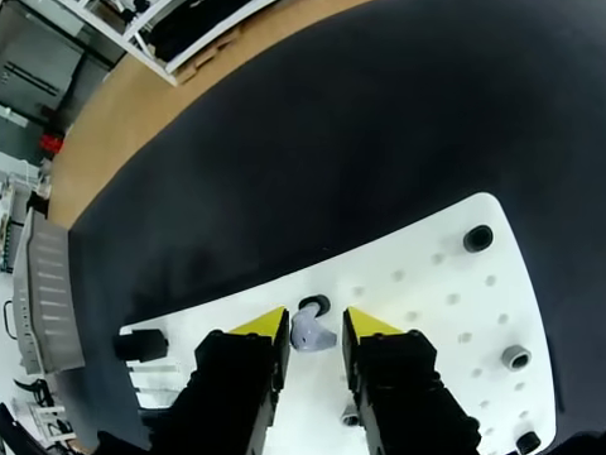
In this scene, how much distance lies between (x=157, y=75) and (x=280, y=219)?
2376mm

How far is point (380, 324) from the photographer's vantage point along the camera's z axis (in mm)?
92

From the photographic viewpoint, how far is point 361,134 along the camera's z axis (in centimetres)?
14.3

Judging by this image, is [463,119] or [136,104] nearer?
[463,119]

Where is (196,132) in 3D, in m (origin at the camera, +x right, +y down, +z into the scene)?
(-0.091, -0.078, 0.201)

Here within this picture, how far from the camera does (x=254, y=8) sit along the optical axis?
121.8 centimetres

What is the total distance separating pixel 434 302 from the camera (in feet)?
0.355

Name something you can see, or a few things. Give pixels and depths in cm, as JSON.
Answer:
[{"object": "black peg", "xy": [323, 302], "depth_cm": 12.7}, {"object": "board", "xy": [442, 298], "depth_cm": 10.7}, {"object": "lavender earbud", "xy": [313, 330], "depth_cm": 9.3}]

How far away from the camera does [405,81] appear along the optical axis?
137 mm

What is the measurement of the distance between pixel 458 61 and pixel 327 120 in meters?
0.097

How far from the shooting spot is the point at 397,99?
137mm

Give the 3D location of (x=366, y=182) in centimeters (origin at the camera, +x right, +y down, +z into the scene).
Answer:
(3.3, -2.4, 13.7)

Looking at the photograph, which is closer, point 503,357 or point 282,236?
point 503,357

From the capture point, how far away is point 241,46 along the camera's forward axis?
136.1 cm

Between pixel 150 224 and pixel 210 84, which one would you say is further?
pixel 210 84

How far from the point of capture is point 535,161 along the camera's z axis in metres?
0.099

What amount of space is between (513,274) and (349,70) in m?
0.156

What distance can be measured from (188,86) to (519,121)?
185.6 cm
